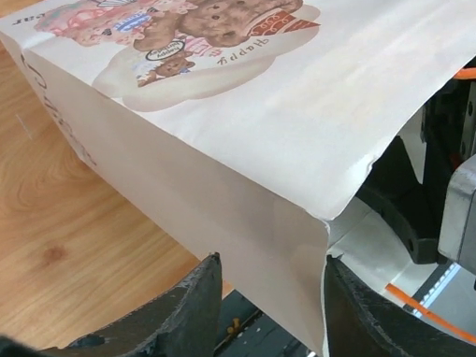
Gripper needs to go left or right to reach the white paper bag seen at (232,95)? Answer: left
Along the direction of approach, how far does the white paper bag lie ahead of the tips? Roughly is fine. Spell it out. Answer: five centimetres
